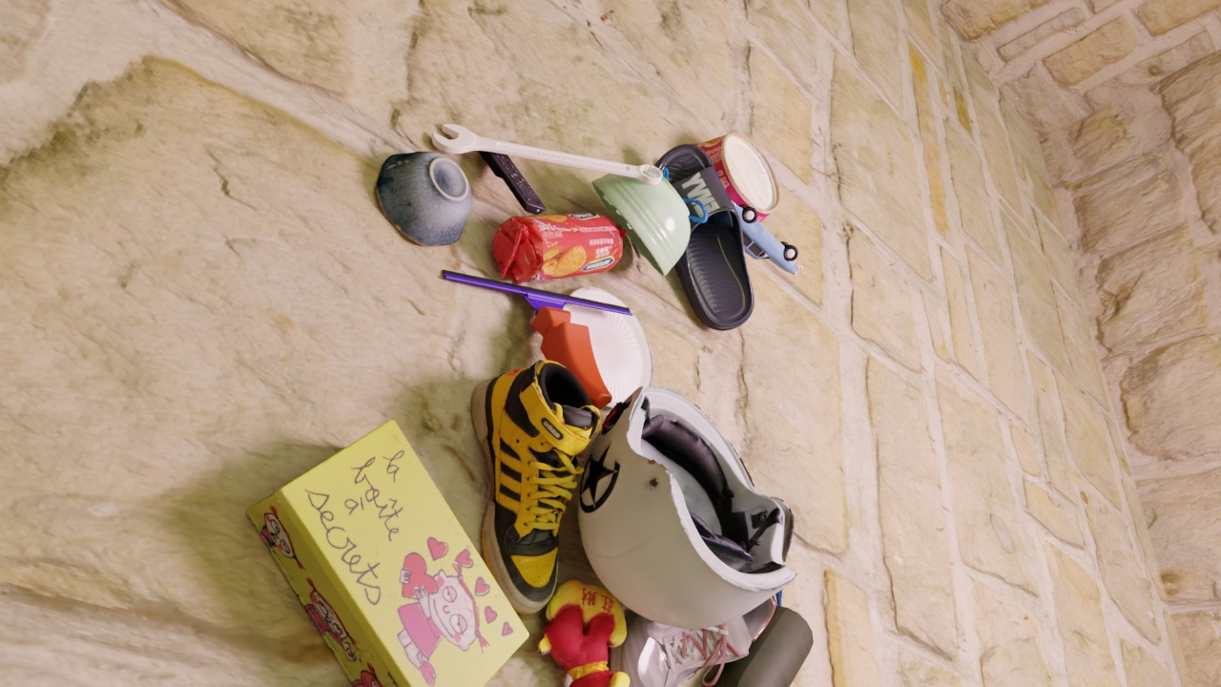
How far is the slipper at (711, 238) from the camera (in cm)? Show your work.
Opposite edges: (689, 144), (722, 331)
Real size across the line of sight ≈ 26.1 cm
Size in the image = √((722 − 689)² + (331 − 144)²) = 190 px
Focal length ≈ 880 px
Depth = focal length × real size / size in the image = 880 × 26.1 / 190 = 120.9 cm
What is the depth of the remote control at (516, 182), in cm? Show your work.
Opposite edges: (491, 152), (540, 214)
Real size across the line of sight ≈ 8.9 cm
Size in the image = √((540 − 491)² + (214 − 152)²) = 79 px
Depth = focal length × real size / size in the image = 880 × 8.9 / 79 = 99.1 cm
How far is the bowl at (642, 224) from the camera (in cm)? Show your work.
Opposite edges: (596, 179), (670, 272)
Real size across the line of sight ≈ 15.0 cm
Size in the image = √((670 − 596)² + (272 − 179)²) = 119 px
Depth = focal length × real size / size in the image = 880 × 15.0 / 119 = 110.9 cm
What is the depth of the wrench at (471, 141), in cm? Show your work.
Opposite edges: (430, 135), (661, 170)
Real size across the line of sight ≈ 27.1 cm
Size in the image = √((661 − 430)² + (170 − 135)²) = 234 px
Depth = focal length × real size / size in the image = 880 × 27.1 / 234 = 101.9 cm
